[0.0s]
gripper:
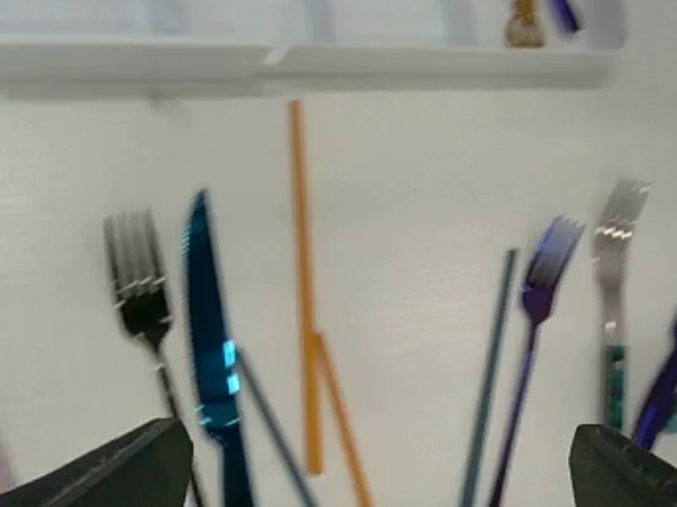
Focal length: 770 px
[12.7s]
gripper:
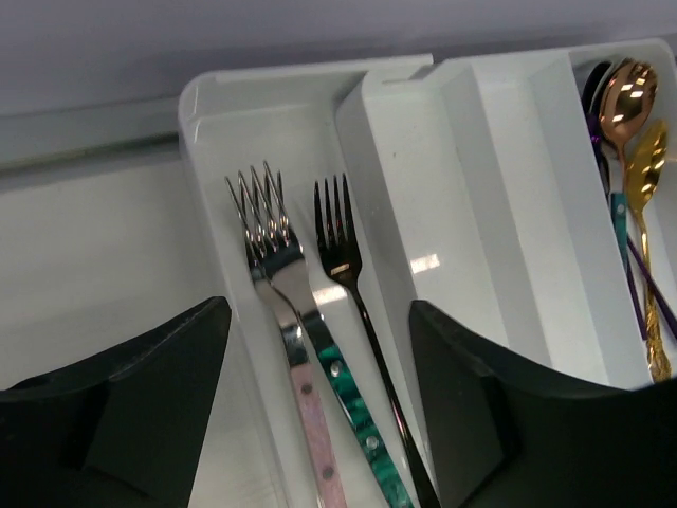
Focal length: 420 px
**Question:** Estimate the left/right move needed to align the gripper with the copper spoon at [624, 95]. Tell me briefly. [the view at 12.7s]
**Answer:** My estimate is 8.3 inches to the right.

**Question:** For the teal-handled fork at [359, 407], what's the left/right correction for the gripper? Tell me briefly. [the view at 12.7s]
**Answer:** Probably 0.7 inches to the right.

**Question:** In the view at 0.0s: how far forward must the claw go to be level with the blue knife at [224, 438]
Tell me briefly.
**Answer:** It's 4.6 inches.

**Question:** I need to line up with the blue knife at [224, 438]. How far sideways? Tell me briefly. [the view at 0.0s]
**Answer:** Best guess: 3.3 inches to the left.

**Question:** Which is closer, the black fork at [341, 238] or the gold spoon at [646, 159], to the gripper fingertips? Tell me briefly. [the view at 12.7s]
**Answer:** Nearer: the black fork

